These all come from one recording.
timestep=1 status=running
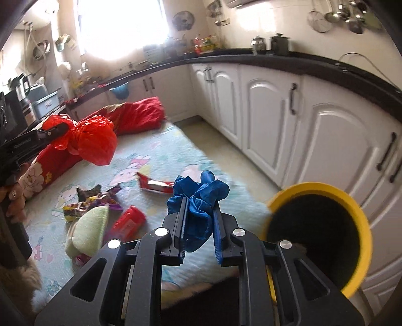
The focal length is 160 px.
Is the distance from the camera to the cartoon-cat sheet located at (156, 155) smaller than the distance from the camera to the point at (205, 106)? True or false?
True.
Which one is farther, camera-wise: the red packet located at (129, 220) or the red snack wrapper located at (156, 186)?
The red snack wrapper.
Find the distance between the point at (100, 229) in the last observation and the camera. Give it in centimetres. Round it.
17 cm.
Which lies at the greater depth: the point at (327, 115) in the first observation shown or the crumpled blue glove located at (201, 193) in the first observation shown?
The point at (327, 115) in the first observation shown.
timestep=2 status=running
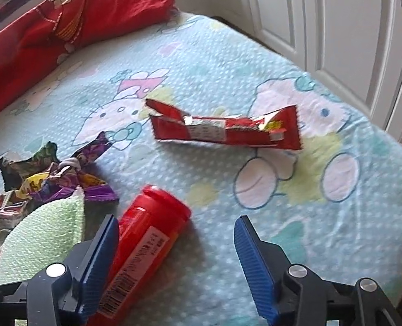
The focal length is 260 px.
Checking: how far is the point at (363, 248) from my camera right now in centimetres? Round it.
12 cm.
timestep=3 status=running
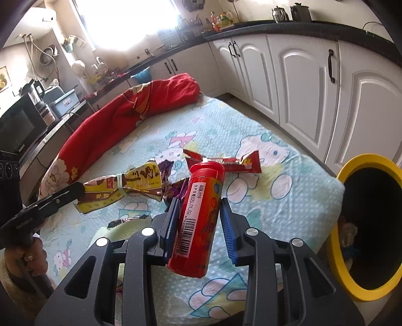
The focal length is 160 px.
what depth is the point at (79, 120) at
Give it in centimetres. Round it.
117 cm.
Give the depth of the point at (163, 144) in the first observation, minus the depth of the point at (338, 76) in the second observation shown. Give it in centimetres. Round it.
-32 cm.
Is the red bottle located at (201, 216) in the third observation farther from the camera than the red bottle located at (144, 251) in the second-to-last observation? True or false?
False.
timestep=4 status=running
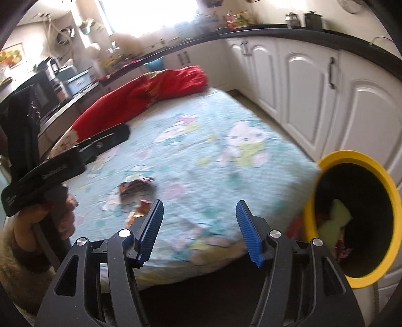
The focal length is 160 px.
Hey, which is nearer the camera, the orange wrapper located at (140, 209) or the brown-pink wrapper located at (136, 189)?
The orange wrapper.
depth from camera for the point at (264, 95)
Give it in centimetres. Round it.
100 cm.
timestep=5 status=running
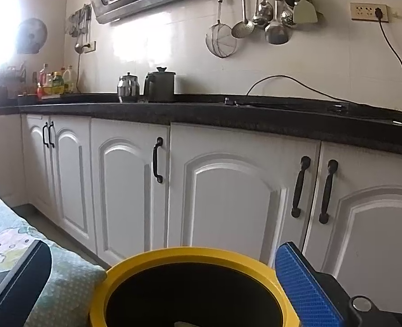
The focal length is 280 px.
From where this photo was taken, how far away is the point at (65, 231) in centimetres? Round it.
138 cm.
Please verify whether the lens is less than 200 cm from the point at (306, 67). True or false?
True.
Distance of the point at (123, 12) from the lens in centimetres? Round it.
147 cm.
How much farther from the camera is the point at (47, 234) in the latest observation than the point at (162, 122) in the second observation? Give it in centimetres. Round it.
114 cm.
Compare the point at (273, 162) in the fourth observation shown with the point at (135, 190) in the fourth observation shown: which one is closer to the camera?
The point at (273, 162) in the fourth observation shown.
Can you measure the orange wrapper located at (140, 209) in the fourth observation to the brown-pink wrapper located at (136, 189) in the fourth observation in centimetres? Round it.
5 cm.
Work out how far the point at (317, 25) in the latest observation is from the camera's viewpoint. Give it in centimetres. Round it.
95 cm.
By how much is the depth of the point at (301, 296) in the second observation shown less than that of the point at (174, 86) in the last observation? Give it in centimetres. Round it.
136 cm.
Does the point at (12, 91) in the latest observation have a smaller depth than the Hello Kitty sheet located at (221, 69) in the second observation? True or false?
False.
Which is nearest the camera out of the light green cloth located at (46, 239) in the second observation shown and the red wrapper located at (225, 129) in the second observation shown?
The light green cloth.
